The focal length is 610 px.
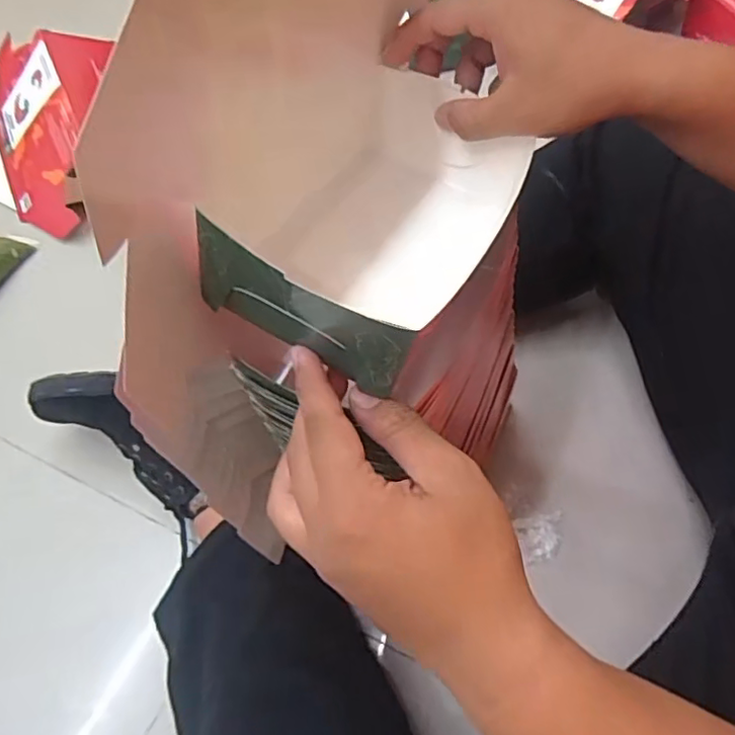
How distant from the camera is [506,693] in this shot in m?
0.245

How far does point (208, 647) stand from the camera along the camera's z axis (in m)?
0.454

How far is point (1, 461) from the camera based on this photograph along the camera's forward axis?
64.8 centimetres

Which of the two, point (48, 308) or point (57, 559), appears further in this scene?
point (48, 308)

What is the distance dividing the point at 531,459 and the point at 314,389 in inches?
13.38

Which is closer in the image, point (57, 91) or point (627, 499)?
point (627, 499)

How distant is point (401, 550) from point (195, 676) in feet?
0.910

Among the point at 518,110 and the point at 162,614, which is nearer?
the point at 518,110

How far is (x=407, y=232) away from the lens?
16.28 inches

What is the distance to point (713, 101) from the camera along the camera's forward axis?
0.990ft

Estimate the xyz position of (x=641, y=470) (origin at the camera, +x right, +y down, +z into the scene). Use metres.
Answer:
(0.252, 0.090, 0.543)

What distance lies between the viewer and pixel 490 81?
1.223 feet

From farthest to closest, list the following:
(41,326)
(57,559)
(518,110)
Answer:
(41,326), (57,559), (518,110)

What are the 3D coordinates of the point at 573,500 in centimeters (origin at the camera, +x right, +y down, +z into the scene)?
(18.6, 11.5, 53.8)

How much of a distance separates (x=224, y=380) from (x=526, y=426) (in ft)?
1.042

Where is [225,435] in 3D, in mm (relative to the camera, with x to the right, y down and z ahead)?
(-83, 39, 377)

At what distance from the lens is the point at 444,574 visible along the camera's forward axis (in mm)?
248

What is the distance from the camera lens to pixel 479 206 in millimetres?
402

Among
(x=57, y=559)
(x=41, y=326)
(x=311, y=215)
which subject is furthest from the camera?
(x=41, y=326)

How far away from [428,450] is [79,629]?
44.6cm

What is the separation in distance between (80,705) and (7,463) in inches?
9.65

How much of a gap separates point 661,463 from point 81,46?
2.750 feet

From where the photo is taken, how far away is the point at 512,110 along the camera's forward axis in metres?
0.324
